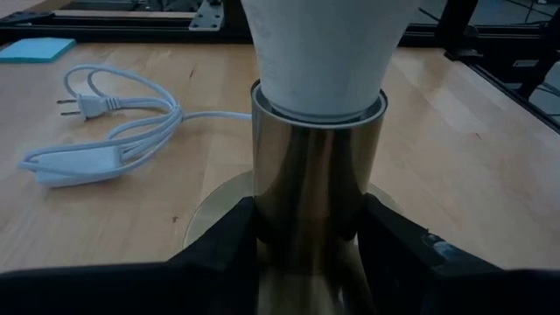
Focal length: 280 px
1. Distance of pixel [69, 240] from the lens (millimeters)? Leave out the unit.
186
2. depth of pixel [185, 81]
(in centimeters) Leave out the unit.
35.9
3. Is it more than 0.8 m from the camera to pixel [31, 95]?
no
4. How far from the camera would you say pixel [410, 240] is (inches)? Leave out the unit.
2.8
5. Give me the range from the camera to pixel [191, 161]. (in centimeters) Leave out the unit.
24.9
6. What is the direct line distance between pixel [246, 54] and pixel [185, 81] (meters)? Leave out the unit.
0.116
